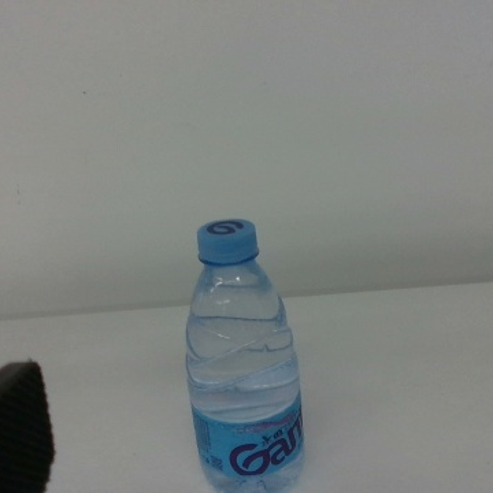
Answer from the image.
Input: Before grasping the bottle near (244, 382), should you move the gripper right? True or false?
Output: False.
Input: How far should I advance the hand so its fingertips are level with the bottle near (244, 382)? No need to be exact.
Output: Roughly 18 centimetres.
